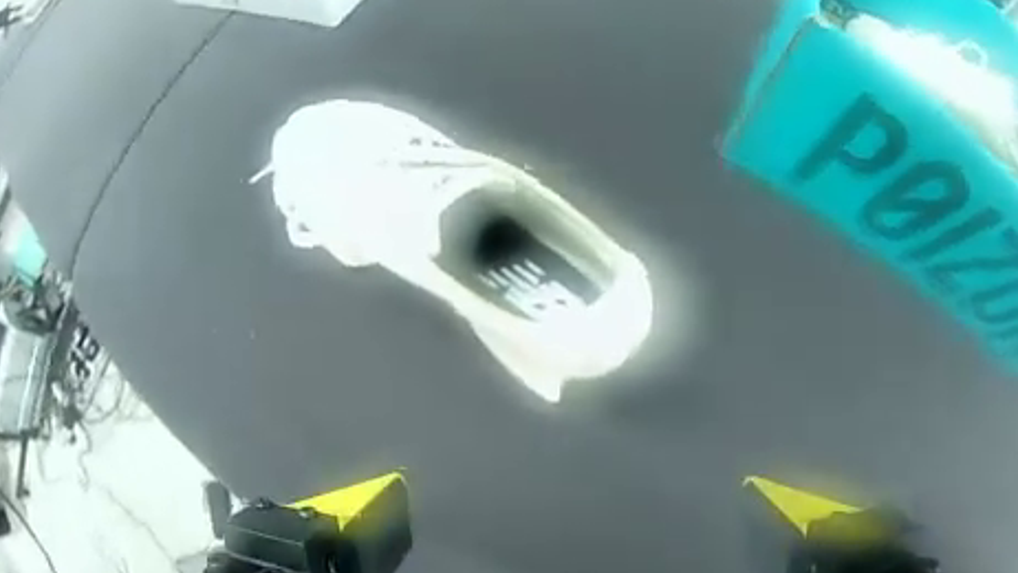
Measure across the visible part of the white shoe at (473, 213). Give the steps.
Physical size ≈ 6.8 cm
Edges: (427, 290), (504, 164)
Size in pixels = √((504 − 427)² + (290 − 164)²) = 148 px
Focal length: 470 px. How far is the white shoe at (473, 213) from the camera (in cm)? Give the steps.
Depth = focal length × physical size / size in pixels = 470 × 6.8 / 148 = 21.6 cm
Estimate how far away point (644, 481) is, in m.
0.286
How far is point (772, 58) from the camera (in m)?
0.259
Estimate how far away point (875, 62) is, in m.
0.187
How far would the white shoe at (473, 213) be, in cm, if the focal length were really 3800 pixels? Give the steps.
Depth = focal length × physical size / size in pixels = 3800 × 6.8 / 148 = 174.6 cm
